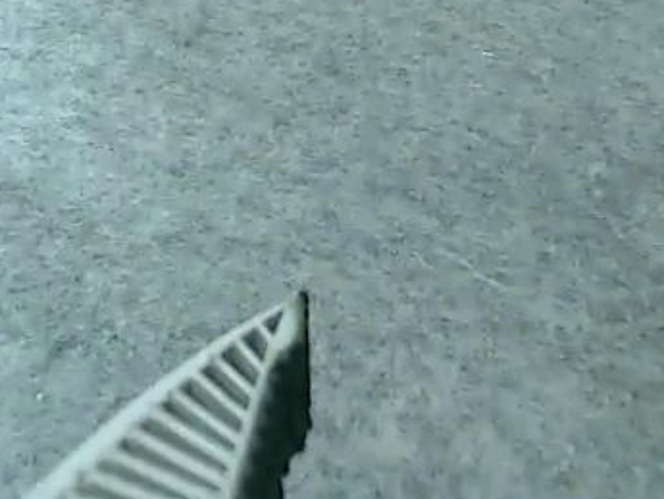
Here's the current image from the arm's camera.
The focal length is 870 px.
Is the grey felt table @ [176, 58] more in the foreground than the spot at pixel [607, 438]?
no

How far is the spot at pixel [474, 105] from where the picture was taken? Measure in cm.
37.6

please estimate depth for the spot at pixel [453, 426]
Measure in cm.
28.4

In this picture, how far from the camera is the spot at pixel [370, 241]? Measure in cm.
32.2

Of the spot at pixel [460, 207] and the spot at pixel [485, 2], which is a longer way from the camera?
spot at pixel [485, 2]

